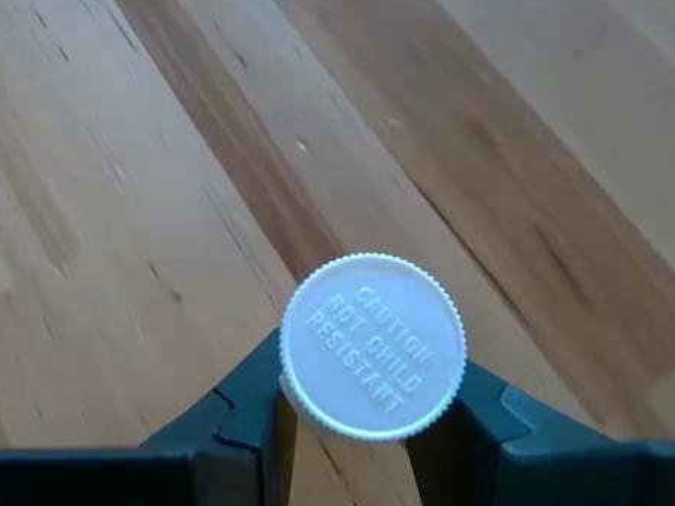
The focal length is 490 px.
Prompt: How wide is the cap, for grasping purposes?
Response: 26 millimeters

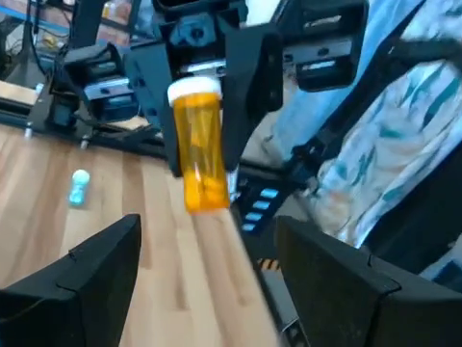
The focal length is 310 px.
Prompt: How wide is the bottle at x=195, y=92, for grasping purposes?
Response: 20 millimeters

